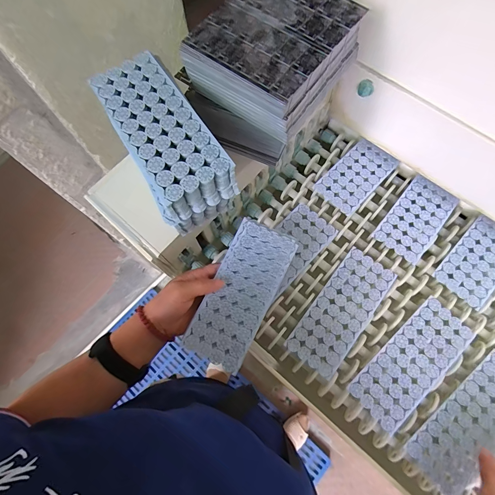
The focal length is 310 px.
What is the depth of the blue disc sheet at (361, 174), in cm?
55.9
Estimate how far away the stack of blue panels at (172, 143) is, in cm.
39.0
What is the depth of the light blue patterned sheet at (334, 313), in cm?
48.1
